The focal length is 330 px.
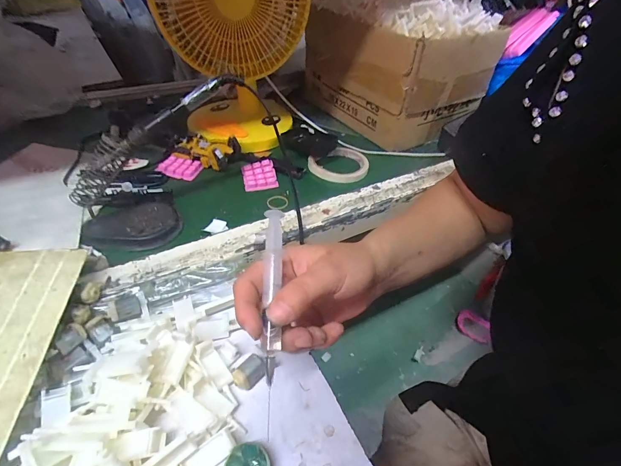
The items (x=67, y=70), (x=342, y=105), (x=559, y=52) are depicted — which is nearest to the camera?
(x=559, y=52)

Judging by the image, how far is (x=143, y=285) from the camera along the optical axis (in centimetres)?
34.5

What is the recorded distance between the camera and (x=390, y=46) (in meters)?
0.528

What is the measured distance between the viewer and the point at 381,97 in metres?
0.561

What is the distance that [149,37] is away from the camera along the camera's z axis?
1.605 m

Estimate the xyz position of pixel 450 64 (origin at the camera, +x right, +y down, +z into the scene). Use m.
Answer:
(0.221, -0.267, 0.525)

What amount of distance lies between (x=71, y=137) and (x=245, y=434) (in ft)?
2.161

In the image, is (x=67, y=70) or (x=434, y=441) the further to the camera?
(x=67, y=70)

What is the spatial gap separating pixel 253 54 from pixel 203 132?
0.499 ft

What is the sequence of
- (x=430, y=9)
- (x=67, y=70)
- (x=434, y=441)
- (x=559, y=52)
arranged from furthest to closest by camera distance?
(x=67, y=70) > (x=430, y=9) > (x=434, y=441) > (x=559, y=52)

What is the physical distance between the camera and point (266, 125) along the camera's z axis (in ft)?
1.992

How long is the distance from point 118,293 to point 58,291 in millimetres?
52

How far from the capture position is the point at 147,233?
404 mm

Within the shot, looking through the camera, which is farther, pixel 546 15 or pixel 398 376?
pixel 398 376

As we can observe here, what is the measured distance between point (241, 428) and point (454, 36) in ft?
1.879

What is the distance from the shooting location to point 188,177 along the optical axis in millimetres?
510

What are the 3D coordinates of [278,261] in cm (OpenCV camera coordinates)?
(-2.3, 2.0, 23.8)

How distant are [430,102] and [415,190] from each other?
0.564 feet

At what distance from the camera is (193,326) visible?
12.24 inches

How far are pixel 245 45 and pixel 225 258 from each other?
1.081 ft

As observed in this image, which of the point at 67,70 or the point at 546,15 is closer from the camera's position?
the point at 546,15

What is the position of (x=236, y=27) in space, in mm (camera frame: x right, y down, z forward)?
(-106, -292, 470)

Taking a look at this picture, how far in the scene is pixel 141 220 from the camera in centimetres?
42.4
